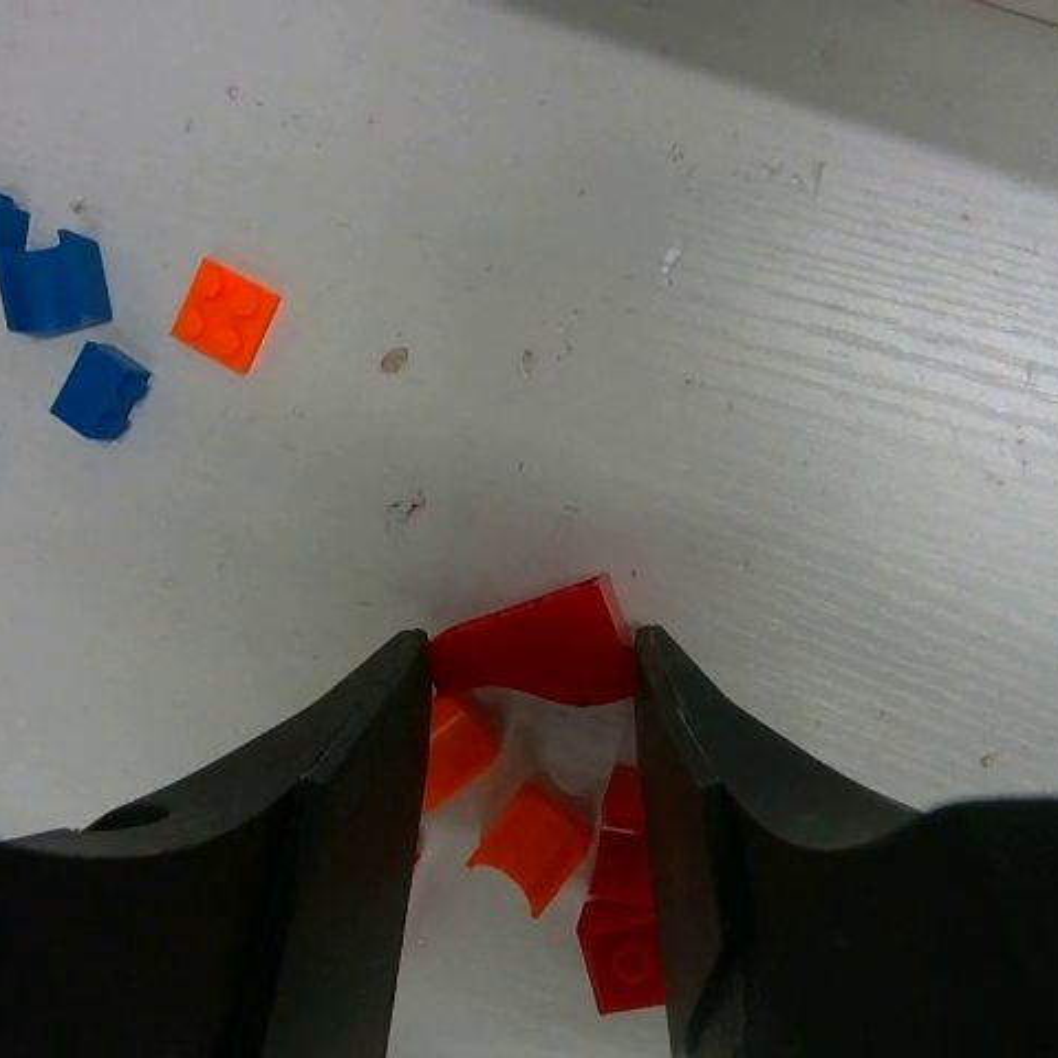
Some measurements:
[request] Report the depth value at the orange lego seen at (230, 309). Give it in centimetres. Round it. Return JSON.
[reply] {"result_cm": 16}
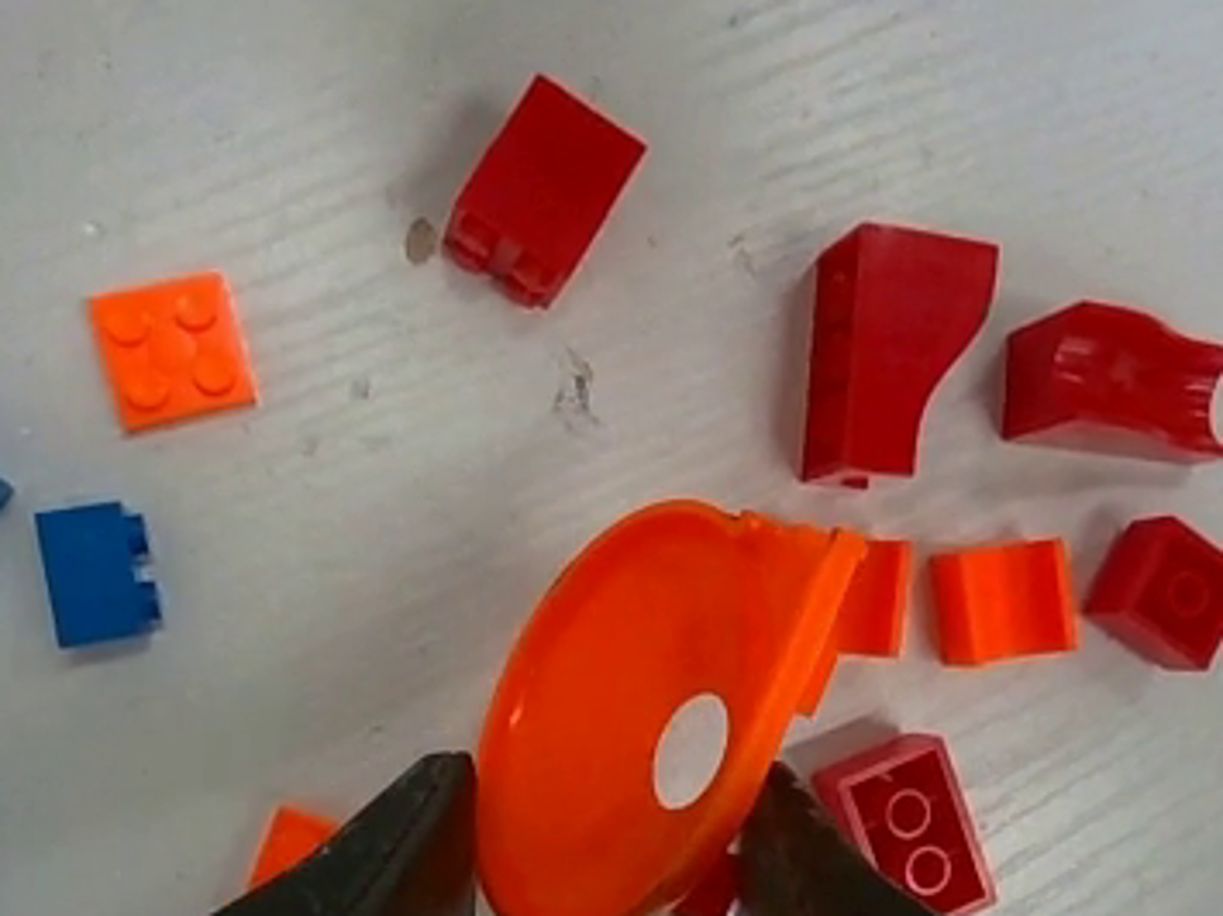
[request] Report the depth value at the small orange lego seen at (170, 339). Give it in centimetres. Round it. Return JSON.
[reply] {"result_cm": 16}
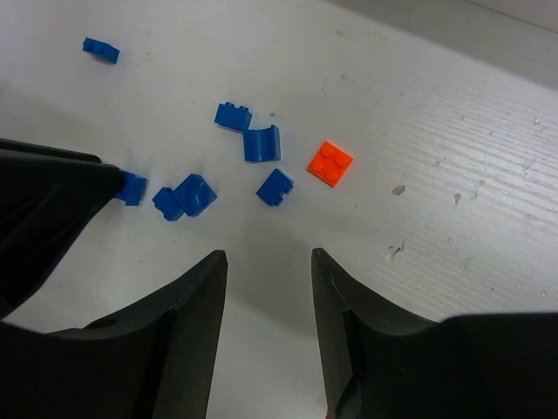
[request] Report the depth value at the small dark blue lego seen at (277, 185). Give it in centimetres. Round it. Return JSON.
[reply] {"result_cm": 16}
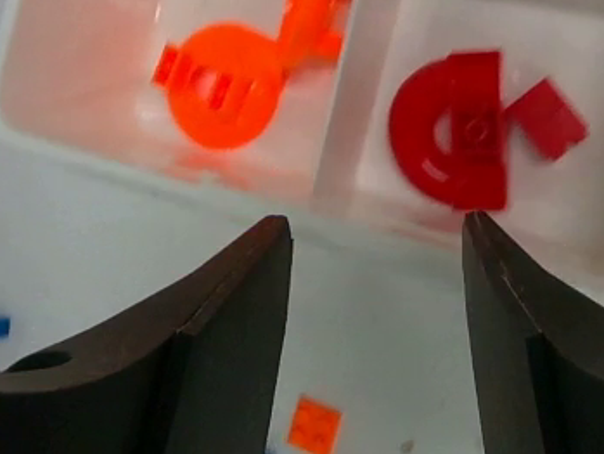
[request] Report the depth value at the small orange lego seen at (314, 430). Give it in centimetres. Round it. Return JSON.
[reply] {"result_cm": 24}
